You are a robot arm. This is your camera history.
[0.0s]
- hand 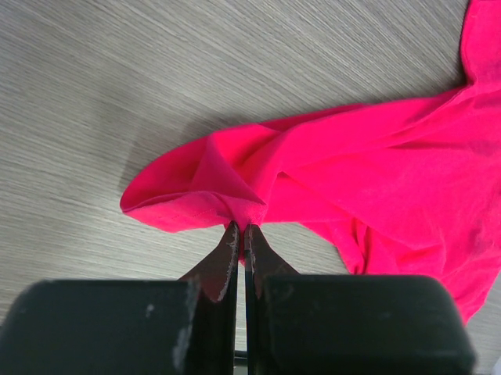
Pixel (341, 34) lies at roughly 0.281 m from the camera.
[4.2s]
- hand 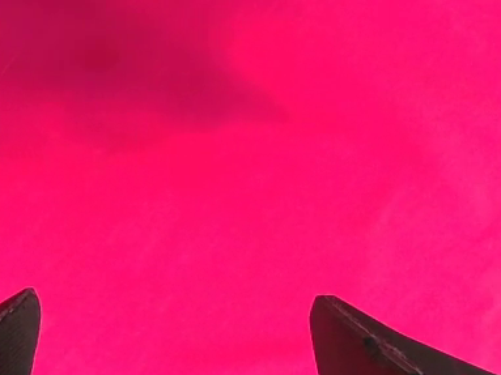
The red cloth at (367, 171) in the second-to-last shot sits 0.318 m from the camera.
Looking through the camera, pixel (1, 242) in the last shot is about 0.178 m away.
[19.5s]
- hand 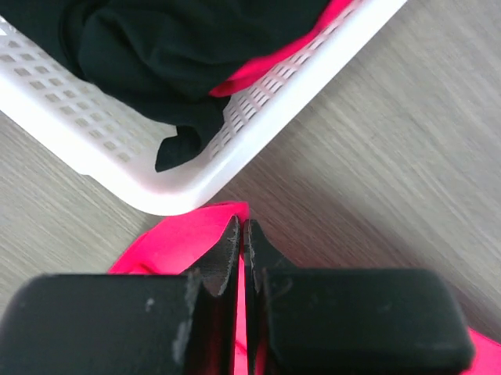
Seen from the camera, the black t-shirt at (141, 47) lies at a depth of 0.175 m.
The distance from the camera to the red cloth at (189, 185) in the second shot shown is 0.201 m.
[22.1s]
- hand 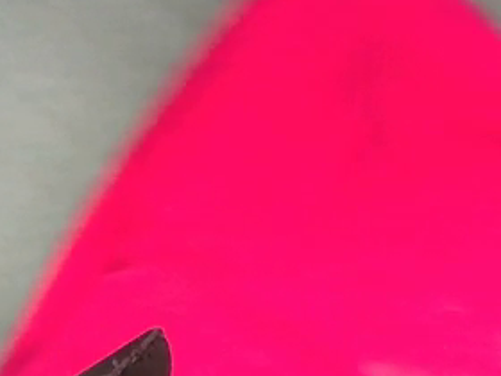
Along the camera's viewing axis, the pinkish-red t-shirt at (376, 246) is 0.208 m out.
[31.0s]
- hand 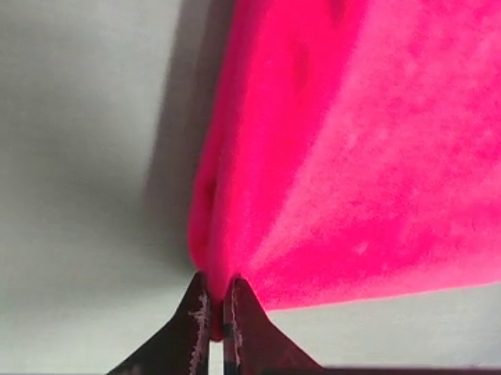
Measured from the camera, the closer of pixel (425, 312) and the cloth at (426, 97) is the cloth at (426, 97).
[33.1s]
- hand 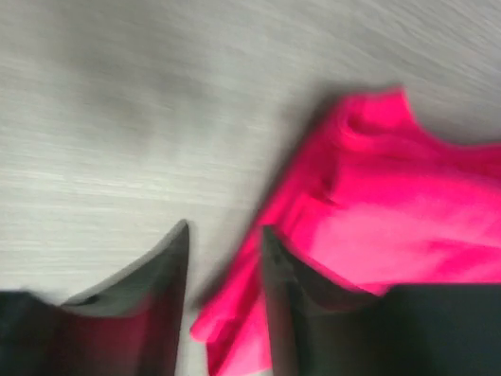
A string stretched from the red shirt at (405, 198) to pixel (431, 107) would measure 0.057 m.
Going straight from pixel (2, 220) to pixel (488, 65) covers 0.251 m.
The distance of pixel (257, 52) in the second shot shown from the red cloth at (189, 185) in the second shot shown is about 0.055 m.
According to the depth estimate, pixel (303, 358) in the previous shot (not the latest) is 0.088 m from the camera.
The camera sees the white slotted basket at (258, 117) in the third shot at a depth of 0.162 m.
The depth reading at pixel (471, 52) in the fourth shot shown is 0.192 m.
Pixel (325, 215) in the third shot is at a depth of 0.291 m.
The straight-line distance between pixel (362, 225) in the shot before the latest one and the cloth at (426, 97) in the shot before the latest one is 0.041 m.
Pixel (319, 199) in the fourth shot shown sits 0.207 m from the camera.
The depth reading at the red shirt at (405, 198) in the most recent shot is 0.186 m.
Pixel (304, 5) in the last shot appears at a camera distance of 0.140 m.
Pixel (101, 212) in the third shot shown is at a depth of 0.294 m.
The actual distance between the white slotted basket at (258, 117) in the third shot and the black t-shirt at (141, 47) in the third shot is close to 0.081 m.
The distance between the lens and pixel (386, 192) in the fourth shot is 0.204 m.
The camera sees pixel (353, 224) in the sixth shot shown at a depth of 0.197 m.
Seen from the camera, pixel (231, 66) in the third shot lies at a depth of 0.179 m.
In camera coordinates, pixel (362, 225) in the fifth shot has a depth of 0.165 m.
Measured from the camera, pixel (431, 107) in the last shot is 0.205 m away.
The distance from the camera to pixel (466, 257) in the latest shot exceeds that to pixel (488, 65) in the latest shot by 0.073 m.
